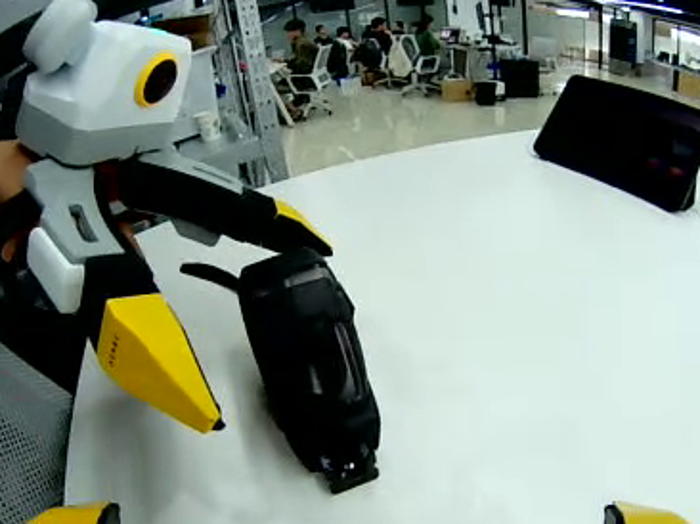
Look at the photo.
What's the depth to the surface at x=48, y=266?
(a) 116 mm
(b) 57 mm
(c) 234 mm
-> (a)
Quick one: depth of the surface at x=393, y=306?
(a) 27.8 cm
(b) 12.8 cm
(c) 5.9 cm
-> (a)
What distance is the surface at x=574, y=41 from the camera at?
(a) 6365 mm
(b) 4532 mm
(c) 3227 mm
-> (b)
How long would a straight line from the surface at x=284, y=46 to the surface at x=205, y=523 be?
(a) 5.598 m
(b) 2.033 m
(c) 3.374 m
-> (a)
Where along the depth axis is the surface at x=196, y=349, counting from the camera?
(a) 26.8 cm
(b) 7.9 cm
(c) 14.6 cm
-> (a)
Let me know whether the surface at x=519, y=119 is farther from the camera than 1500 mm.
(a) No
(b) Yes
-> (b)
